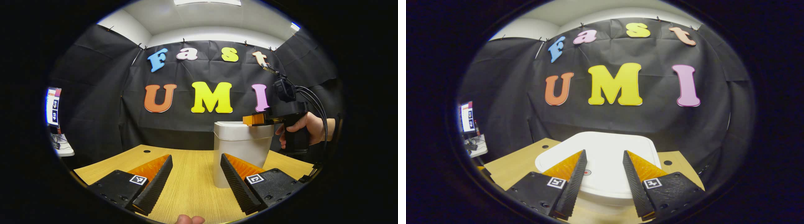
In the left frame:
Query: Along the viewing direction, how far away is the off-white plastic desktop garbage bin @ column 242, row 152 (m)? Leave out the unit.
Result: 0.240
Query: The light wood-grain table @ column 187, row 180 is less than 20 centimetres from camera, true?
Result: no
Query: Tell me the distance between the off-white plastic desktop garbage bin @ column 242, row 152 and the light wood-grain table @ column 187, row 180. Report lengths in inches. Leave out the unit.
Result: 10.6
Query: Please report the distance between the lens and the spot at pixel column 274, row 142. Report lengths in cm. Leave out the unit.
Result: 66.7
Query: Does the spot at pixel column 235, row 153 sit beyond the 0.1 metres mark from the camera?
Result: yes
